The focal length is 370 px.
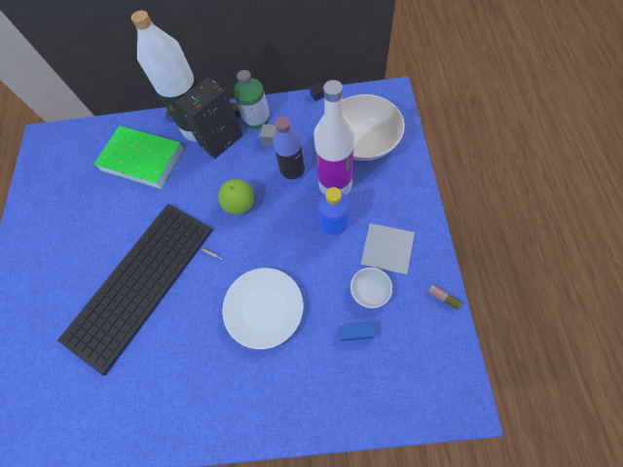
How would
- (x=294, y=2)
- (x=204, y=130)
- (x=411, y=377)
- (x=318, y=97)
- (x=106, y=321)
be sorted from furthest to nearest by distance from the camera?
(x=294, y=2) → (x=318, y=97) → (x=204, y=130) → (x=106, y=321) → (x=411, y=377)

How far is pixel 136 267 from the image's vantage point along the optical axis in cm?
80.7

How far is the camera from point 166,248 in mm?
820

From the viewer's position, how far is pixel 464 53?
75.85 inches

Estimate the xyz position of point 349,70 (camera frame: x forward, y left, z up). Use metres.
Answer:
(1.281, -0.131, 0.557)

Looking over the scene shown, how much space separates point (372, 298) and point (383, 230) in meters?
0.153

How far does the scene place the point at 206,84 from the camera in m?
0.813

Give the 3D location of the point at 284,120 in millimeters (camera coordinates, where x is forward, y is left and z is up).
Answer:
(732, 52, 221)

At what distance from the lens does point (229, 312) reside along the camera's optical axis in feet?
2.471

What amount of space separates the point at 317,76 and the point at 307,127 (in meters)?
0.446

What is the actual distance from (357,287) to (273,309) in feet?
0.586

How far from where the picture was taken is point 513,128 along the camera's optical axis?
1.725 m

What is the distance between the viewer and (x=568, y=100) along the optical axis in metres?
1.765

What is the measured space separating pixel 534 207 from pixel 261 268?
1.302 m

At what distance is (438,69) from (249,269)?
5.306 feet

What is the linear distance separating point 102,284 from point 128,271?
59 millimetres

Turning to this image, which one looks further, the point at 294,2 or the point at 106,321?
the point at 294,2

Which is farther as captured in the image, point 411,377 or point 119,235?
point 119,235

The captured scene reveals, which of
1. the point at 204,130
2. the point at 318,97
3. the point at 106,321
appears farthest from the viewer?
the point at 318,97

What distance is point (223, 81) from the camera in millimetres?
1271

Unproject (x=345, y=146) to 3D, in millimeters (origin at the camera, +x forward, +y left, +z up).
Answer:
(687, -62, 160)

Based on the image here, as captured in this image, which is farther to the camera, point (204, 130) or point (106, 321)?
point (204, 130)

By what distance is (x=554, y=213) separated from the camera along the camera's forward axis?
1.549 metres
